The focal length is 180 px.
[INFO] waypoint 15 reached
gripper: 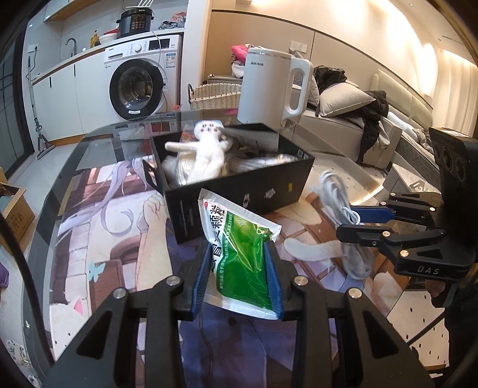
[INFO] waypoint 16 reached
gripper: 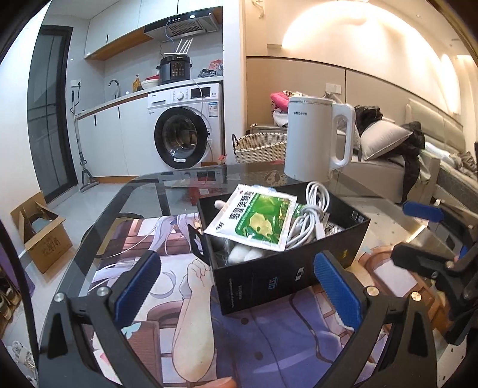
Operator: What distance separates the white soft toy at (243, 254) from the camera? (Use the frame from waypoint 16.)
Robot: ~0.148 m
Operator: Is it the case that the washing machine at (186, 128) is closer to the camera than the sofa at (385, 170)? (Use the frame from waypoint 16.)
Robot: no
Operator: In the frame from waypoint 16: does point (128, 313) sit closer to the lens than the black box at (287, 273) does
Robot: yes
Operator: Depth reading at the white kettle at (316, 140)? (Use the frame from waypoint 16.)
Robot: ~0.414 m
